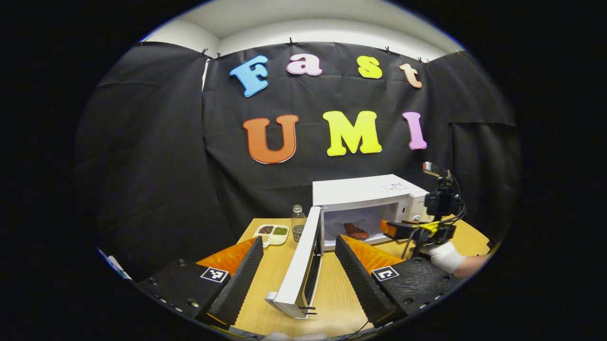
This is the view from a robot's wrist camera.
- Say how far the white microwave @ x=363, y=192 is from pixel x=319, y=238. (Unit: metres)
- The distance is about 0.220 metres.
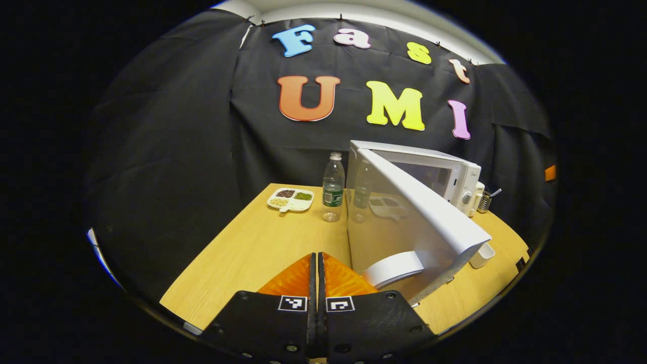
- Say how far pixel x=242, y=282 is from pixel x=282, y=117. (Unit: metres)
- The distance is about 0.736 metres.
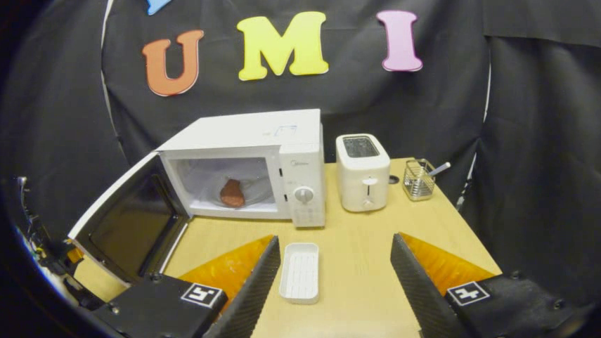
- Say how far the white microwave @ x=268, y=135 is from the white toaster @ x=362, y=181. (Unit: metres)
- The distance is about 0.251 metres.
